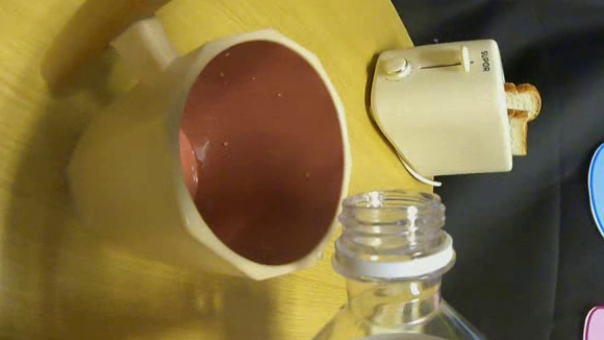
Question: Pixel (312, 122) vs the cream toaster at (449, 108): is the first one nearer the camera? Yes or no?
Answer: yes

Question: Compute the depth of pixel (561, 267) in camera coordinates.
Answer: Pixel (561, 267) sits about 46.3 cm away.

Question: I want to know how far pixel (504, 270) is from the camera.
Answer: The camera is 52.5 cm from pixel (504, 270).

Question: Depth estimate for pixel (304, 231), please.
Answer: Pixel (304, 231) sits about 11.1 cm away.

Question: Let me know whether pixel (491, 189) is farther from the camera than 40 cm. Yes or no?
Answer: yes

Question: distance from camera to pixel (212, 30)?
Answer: That's 22.1 cm.

